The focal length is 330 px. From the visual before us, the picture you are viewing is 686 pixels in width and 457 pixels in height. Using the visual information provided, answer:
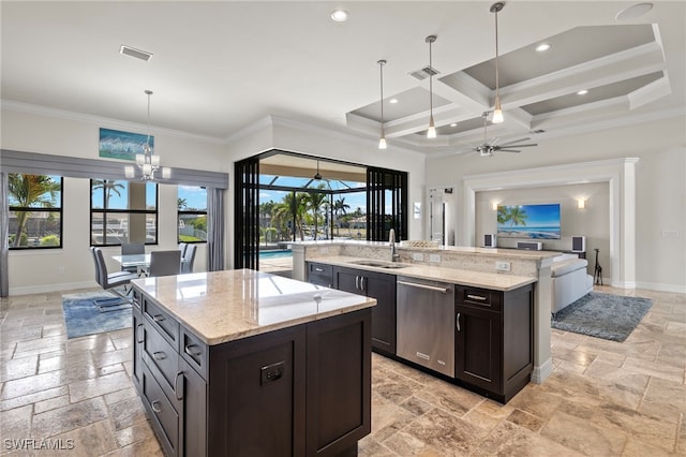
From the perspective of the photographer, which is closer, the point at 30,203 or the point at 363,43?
the point at 363,43

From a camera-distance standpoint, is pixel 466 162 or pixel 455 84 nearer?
pixel 455 84

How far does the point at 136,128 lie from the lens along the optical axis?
6.18 meters

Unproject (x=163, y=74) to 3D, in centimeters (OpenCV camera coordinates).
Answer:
(-220, -189, 410)

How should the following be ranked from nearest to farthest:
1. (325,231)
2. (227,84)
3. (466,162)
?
(227,84)
(466,162)
(325,231)

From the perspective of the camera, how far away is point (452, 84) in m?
4.51

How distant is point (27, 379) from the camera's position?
2.76 m

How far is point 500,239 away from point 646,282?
2875 millimetres

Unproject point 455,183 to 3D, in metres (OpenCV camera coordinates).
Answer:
(2.90, -1.15, 8.65)

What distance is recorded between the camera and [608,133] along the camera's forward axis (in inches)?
254

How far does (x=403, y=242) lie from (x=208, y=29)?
9.74 ft

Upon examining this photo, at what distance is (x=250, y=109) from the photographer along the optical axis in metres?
5.36

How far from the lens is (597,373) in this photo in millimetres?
2893

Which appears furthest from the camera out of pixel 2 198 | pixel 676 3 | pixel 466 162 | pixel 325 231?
pixel 325 231

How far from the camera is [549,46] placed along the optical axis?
3.91 metres

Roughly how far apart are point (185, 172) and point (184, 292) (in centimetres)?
531

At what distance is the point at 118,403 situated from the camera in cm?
241

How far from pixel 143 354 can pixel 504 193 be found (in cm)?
838

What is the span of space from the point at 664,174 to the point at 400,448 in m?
7.05

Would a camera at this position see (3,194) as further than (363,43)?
Yes

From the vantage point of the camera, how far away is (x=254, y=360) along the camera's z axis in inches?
55.6

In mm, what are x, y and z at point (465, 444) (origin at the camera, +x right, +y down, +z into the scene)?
(726, 1278, 1978)

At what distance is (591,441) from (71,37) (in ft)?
17.7
